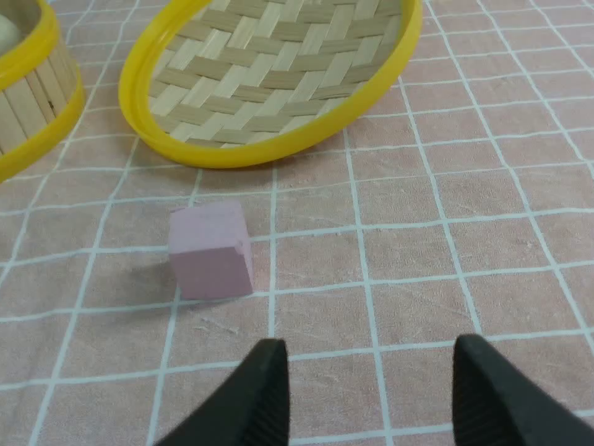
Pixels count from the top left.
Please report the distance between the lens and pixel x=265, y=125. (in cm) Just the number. 38.9
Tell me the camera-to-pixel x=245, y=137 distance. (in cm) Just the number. 38.3
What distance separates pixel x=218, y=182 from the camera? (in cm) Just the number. 36.3
